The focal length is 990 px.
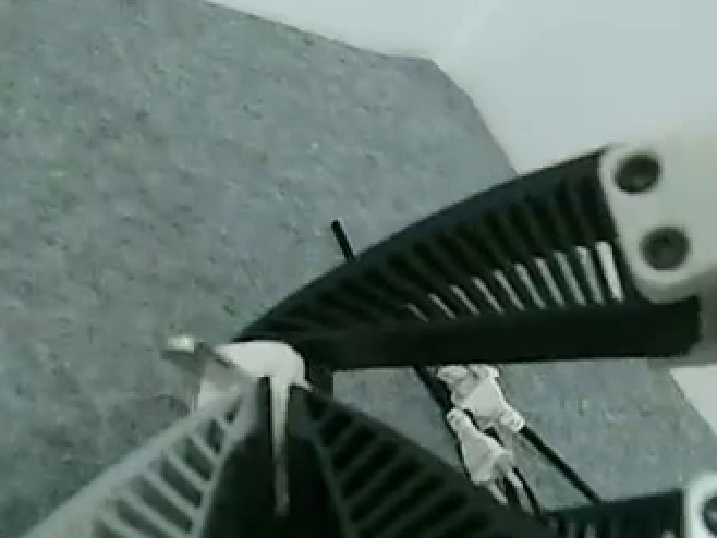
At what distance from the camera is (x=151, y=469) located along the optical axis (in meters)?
0.10

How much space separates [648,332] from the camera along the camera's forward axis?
0.413 ft

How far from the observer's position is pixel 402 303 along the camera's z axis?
138mm

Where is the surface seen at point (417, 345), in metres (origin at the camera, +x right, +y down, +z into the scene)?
(0.008, 0.011, 0.138)

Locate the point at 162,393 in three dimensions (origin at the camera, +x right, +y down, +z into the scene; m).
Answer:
(-0.070, 0.044, 0.352)

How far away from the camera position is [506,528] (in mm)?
94

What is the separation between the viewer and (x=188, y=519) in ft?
0.32

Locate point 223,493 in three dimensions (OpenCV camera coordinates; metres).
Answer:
(-0.014, 0.023, 0.104)

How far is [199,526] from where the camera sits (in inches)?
3.82

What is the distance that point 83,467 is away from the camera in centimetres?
31.4

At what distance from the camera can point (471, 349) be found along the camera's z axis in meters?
0.14

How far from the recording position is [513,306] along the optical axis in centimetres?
13.0
